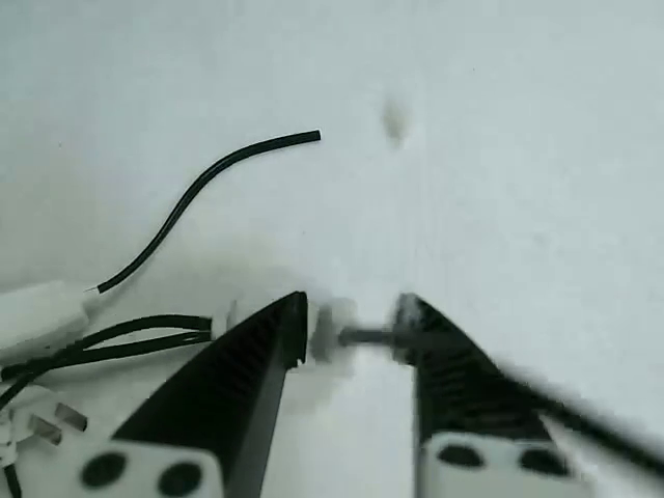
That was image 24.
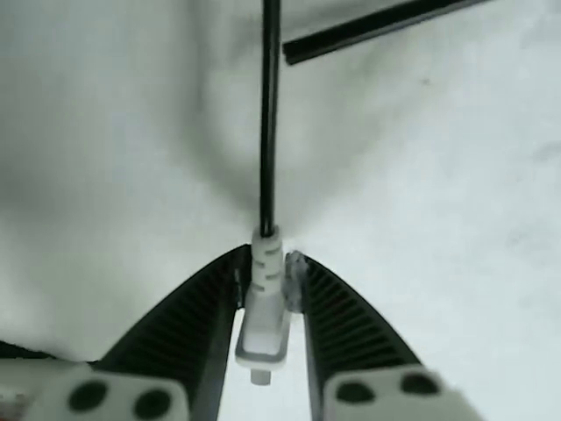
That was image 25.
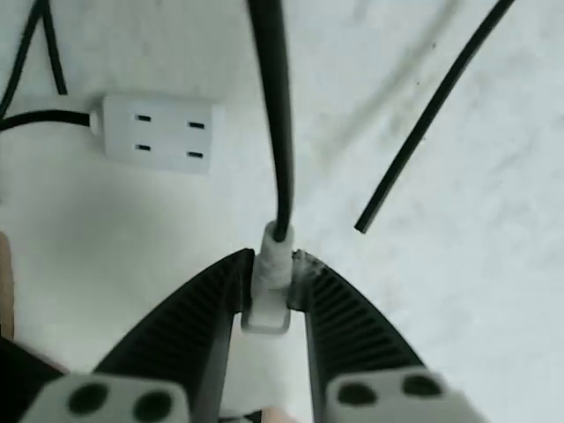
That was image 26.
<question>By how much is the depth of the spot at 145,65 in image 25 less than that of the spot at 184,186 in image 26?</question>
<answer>0.076 meters</answer>
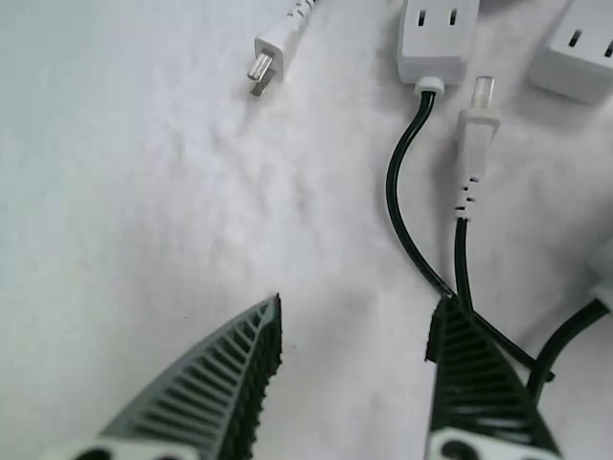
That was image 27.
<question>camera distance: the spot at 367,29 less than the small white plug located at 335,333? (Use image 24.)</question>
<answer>no</answer>
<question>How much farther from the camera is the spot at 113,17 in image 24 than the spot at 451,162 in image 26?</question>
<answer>0.070 meters</answer>
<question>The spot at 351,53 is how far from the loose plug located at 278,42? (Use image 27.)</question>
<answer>approx. 0.030 meters</answer>
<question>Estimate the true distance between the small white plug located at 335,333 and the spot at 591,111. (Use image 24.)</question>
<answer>approx. 0.163 meters</answer>
